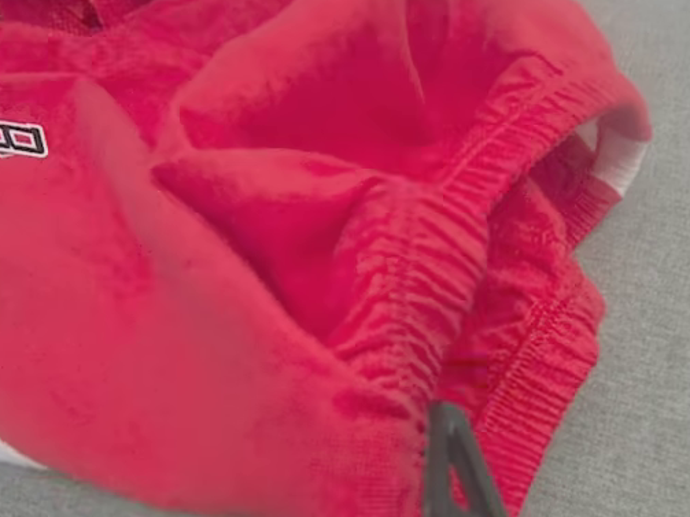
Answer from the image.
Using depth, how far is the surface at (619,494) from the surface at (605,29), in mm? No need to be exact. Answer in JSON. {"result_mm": 181}
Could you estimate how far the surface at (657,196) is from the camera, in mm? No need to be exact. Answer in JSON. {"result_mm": 214}
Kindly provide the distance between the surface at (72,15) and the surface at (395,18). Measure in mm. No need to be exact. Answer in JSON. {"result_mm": 141}
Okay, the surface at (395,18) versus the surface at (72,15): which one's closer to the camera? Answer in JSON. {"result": "surface at (395,18)"}
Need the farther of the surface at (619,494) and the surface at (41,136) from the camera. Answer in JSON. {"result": "surface at (41,136)"}
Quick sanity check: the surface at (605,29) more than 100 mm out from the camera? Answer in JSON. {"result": true}
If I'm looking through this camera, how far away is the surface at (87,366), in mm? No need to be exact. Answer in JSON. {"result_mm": 165}
